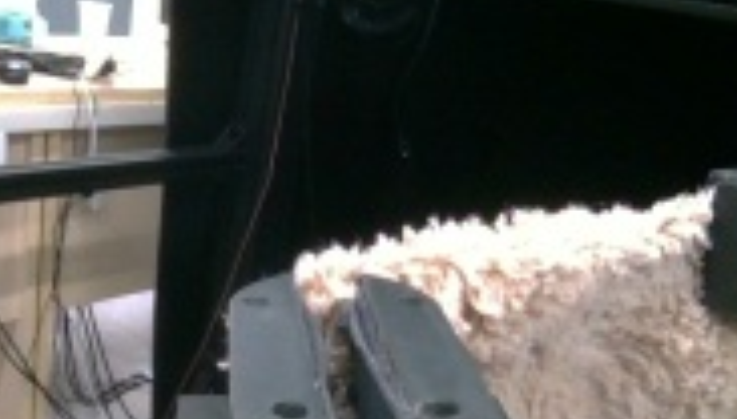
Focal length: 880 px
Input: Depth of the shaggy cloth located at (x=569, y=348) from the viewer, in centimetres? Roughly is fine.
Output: 16 cm.
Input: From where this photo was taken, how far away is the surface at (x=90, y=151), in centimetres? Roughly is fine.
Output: 147 cm.
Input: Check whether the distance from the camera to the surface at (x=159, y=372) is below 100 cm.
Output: No.
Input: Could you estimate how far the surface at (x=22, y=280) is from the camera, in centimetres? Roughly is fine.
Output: 148 cm.
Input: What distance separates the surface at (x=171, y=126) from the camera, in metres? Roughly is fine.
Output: 1.29 m.
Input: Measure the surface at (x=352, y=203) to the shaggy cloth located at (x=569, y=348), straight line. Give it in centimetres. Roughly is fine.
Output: 128 cm.
